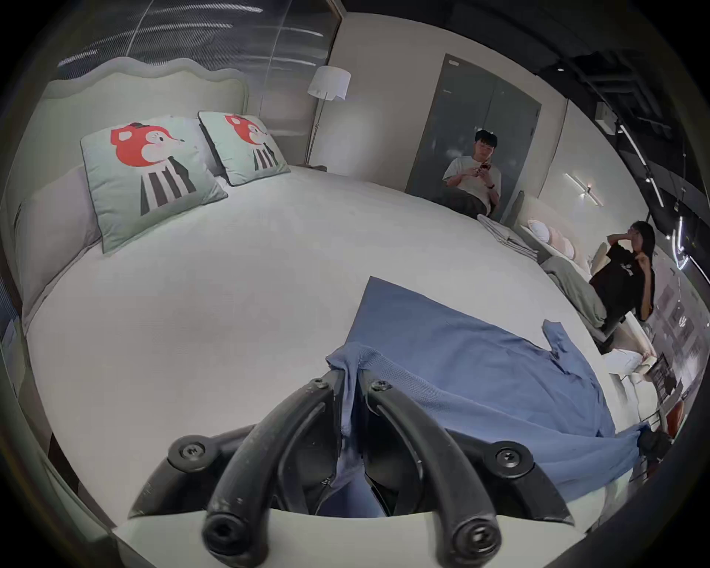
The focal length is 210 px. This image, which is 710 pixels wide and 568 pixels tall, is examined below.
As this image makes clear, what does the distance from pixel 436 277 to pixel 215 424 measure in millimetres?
449

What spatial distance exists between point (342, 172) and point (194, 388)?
9.201 feet

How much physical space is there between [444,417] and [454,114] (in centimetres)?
296.4

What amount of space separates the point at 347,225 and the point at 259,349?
40.9 cm

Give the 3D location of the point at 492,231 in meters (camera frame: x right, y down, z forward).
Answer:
(0.736, -0.281, 0.951)

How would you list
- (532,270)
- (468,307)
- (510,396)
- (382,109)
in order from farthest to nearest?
(382,109) → (532,270) → (468,307) → (510,396)

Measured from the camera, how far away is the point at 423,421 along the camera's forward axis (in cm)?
6.2

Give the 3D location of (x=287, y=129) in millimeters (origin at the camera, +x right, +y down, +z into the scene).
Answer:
(-684, -1563, 1687)

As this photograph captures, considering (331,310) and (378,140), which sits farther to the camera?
(378,140)

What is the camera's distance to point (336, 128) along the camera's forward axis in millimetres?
2156

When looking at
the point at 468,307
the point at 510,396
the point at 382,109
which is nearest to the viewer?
the point at 510,396

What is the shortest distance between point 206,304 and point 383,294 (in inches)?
10.78

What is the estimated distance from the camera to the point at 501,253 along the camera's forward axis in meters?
0.737

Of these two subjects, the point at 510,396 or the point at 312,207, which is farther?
the point at 312,207

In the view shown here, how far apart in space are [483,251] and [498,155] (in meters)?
2.441

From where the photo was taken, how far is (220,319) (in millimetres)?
235

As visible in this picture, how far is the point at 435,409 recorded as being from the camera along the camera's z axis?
18.9 centimetres

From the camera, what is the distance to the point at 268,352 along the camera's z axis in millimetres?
221

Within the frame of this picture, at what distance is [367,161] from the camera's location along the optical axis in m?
2.365

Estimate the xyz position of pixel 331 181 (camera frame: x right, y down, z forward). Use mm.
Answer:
(-118, -508, 961)

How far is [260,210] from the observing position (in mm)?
517

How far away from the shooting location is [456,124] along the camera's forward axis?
188.9 centimetres

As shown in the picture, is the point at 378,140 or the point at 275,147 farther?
the point at 378,140
